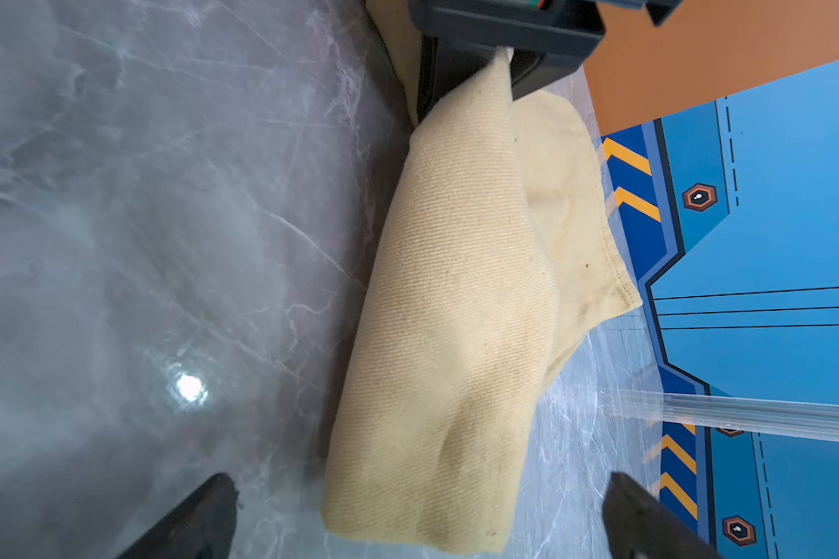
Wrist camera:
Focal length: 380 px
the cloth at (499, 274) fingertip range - 3 inches
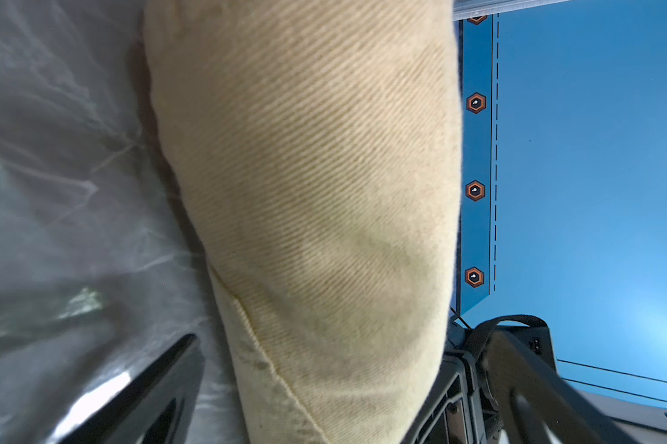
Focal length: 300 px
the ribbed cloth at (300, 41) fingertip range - 3 inches
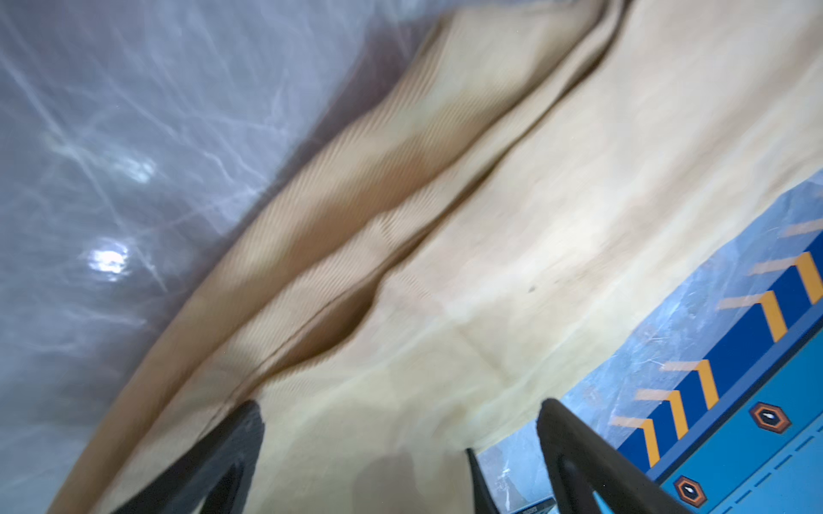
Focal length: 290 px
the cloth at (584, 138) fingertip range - 4 inches
